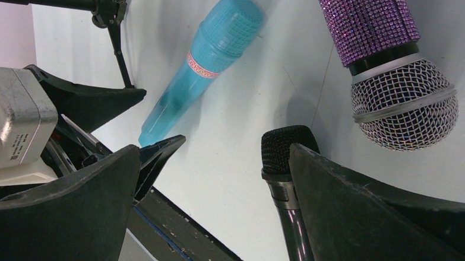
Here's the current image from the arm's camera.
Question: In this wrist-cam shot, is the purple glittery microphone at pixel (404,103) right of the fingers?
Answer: yes

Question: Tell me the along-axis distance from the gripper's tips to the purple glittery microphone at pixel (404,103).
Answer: 0.7 cm

